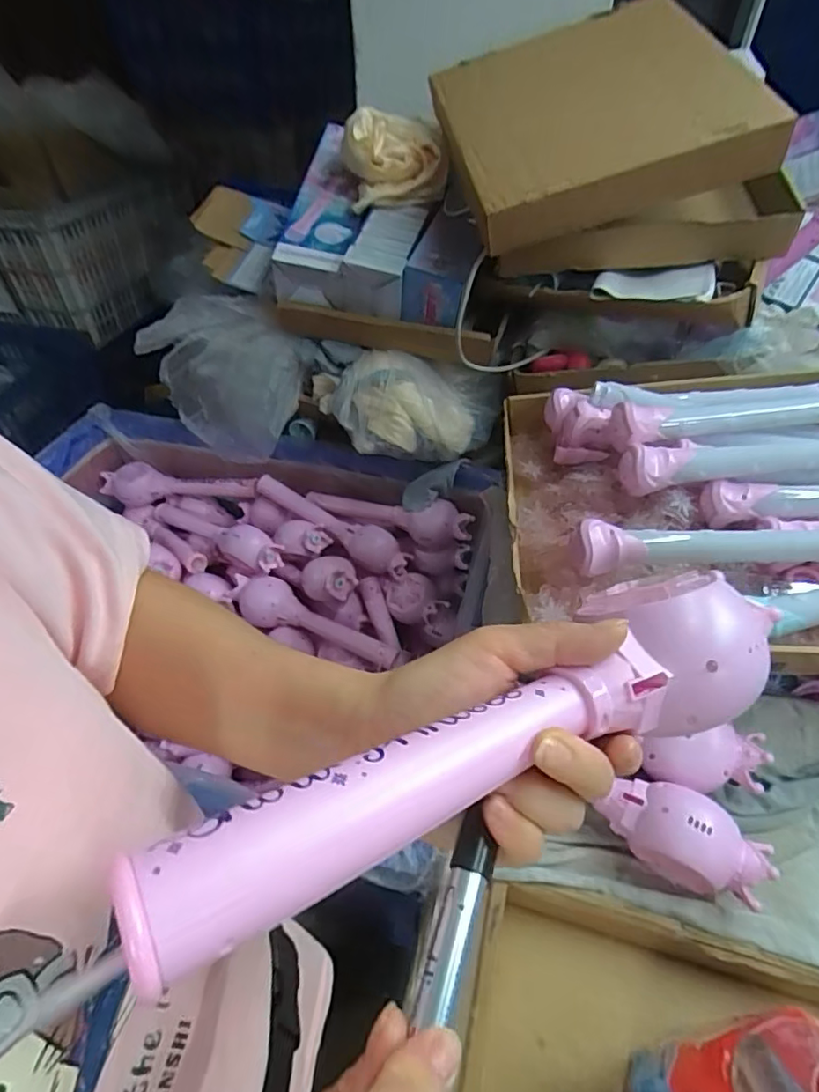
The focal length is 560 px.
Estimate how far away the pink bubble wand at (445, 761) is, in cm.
20.7
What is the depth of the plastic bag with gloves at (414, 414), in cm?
88.3
